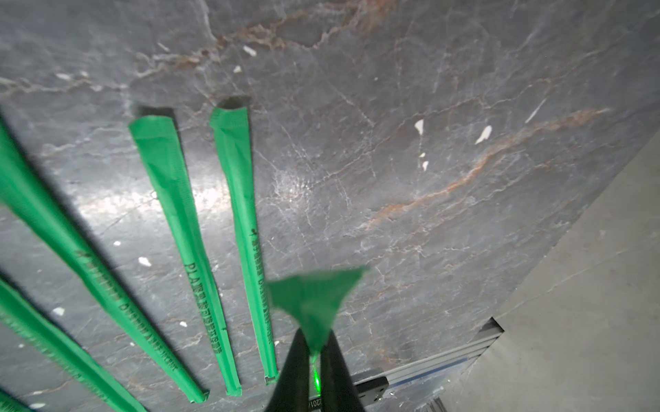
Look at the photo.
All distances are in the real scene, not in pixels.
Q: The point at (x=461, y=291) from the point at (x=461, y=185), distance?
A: About 0.152 m apart.
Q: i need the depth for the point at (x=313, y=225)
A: The camera is 0.137 m from the point at (x=313, y=225).
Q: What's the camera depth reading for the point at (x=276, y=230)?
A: Depth: 0.131 m.
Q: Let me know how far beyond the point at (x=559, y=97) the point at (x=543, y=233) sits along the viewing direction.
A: The point at (x=543, y=233) is 0.095 m farther back.
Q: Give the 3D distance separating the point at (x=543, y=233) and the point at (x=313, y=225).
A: ~0.251 m
